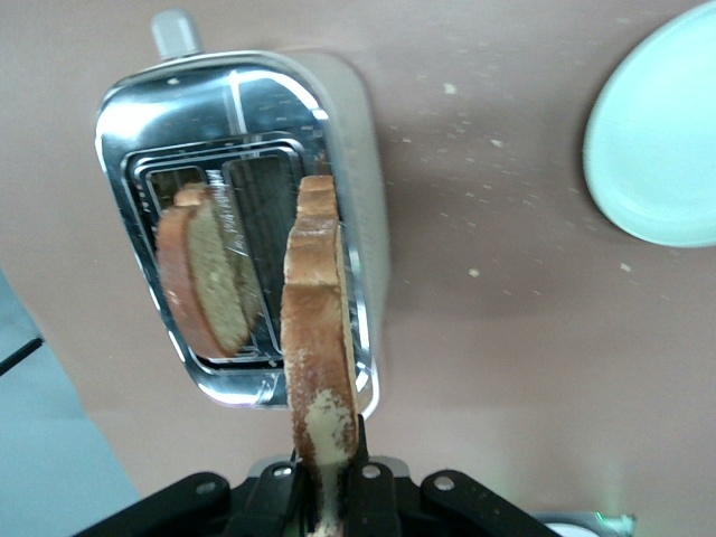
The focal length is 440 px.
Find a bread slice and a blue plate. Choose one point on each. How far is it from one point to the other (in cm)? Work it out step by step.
Bread slice: at (317, 341), depth: about 10.9 cm
Blue plate: at (650, 140), depth: about 37.8 cm
Offset across the image: about 29.7 cm
Depth offset = 37.8 - 10.9 = 26.9 cm
Straight-line distance = sqrt(offset across the image^2 + depth offset^2) = sqrt(29.7^2 + 26.9^2) = 40.1 cm
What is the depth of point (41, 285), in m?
0.544
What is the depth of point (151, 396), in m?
0.613
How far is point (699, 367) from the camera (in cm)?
48.3
